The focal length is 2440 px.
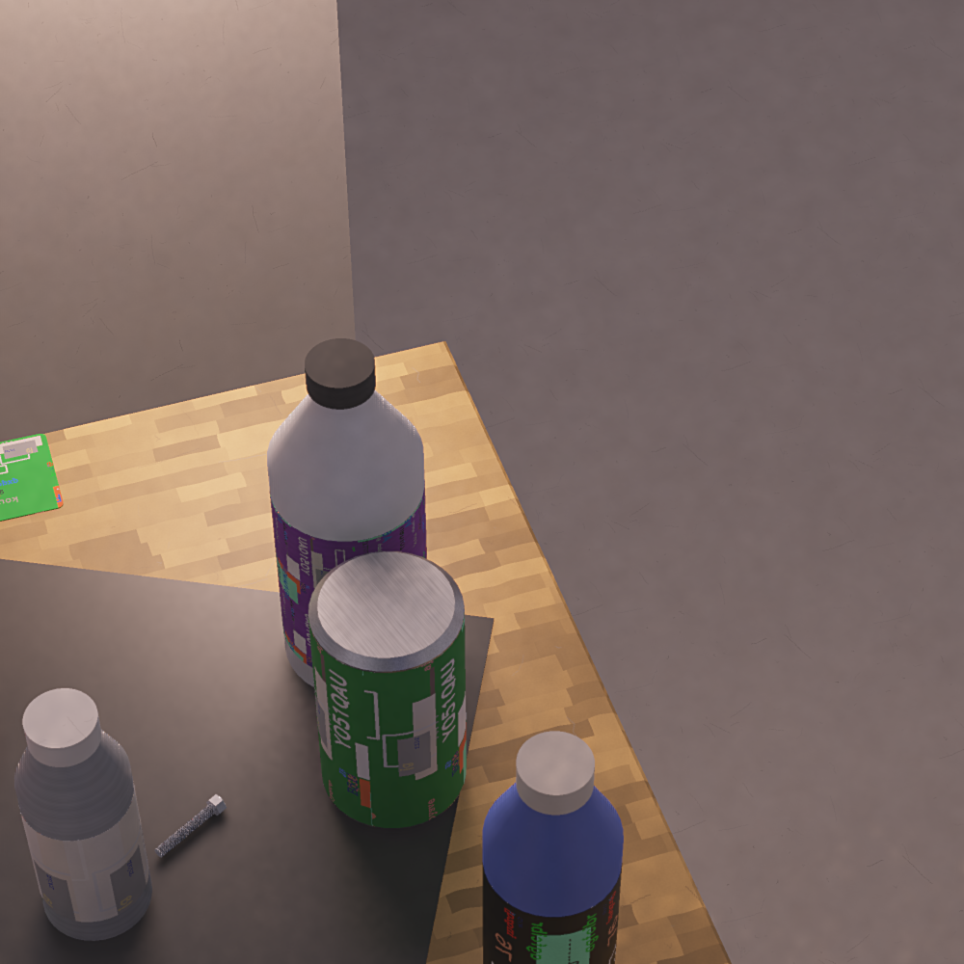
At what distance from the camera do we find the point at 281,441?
1.06 meters

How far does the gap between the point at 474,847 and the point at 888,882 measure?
115.2cm

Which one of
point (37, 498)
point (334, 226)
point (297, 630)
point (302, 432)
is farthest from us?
point (334, 226)

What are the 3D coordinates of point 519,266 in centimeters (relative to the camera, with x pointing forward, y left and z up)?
(271.6, -4.1, 24.0)

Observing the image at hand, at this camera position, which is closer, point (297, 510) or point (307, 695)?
point (297, 510)

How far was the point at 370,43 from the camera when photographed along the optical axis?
2989 millimetres

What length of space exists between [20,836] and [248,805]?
10.2cm

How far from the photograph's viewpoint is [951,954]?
211.7cm

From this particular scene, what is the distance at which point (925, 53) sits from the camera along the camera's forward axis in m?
2.97

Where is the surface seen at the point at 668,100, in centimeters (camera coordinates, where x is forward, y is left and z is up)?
(291.3, -22.3, 45.5)

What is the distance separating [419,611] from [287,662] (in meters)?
0.15

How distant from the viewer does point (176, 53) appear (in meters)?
1.42

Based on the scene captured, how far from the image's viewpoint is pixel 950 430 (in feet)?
8.34

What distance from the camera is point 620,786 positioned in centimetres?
111.4

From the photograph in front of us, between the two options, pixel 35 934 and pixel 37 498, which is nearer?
pixel 35 934

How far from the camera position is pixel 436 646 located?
101.4cm

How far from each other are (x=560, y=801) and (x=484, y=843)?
5.3cm

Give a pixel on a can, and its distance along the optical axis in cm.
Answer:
(389, 687), 101.6 cm
